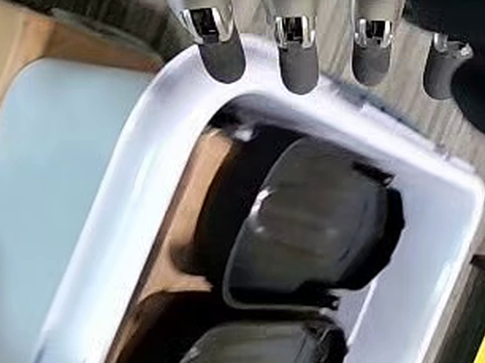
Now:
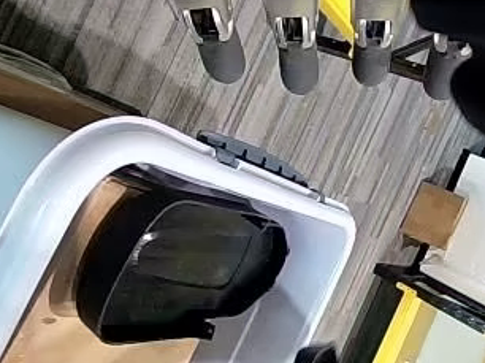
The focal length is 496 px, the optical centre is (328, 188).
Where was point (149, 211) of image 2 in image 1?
[269, 155]
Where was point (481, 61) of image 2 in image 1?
on the gripper
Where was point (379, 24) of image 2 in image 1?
on the gripper
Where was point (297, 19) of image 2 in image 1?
on the gripper
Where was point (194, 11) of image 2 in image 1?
on the gripper
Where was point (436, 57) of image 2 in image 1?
on the gripper
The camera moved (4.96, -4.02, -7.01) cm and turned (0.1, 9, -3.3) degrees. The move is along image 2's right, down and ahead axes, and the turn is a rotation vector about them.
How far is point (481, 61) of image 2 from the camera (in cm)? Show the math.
Match in image 1: it moves with the camera, so can't triangulate
Depth by eye ≈ 6.8 cm
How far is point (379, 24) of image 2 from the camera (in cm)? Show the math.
Match in image 1: it moves with the camera, so can't triangulate
Depth by eye ≈ 15.8 cm
